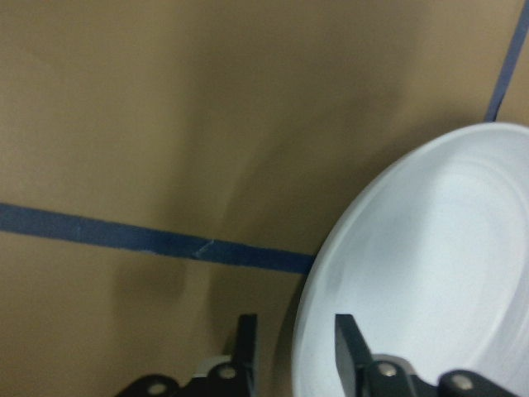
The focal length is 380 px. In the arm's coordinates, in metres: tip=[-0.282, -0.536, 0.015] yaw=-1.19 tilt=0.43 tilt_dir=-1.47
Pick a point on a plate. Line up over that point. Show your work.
Plate: at (425, 258)
Spot straight below the gripper: (296, 337)
Error right in the picture: about 0.092 m
Error up in the picture: about 0.012 m
Picture right, in the arm's axes = (cos(yaw), sin(yaw)) = (cos(-1.19), sin(-1.19)) = (0.372, -0.928)
Picture up, in the arm's axes = (-sin(yaw), cos(yaw)) = (0.928, 0.372)
Move = error right * picture right + error up * picture up = 0.092 * (0.372, -0.928) + 0.012 * (0.928, 0.372) = (0.045, -0.081) m
Goal = tip + move = (-0.282, -0.536) + (0.045, -0.081) = (-0.237, -0.617) m
Length of the move = sqrt(0.045^2 + (-0.081)^2) = 0.093 m
Lined up before the move (within 0.02 m)? 0.093 >= 0.02, so no
